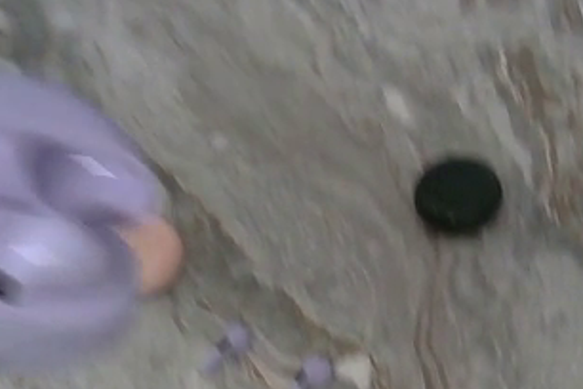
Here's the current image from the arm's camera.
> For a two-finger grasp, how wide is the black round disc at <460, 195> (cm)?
Approximately 4.8 centimetres.
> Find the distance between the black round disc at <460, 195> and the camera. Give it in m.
Approximately 0.407 metres.
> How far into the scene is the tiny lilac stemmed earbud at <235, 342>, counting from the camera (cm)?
It's roughly 38.9 centimetres from the lens.
